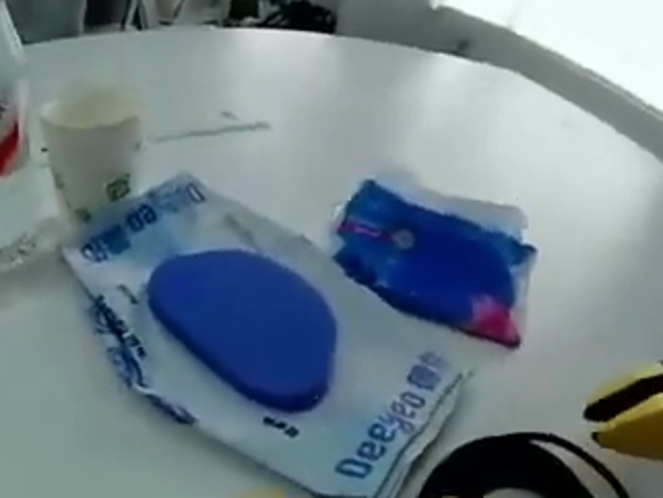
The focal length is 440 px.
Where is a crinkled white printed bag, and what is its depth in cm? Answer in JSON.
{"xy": [273, 360], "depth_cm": 19.5}
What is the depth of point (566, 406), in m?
0.24
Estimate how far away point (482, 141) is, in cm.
52.9
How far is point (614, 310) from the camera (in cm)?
32.8
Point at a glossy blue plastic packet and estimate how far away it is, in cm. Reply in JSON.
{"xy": [436, 257], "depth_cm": 28.3}
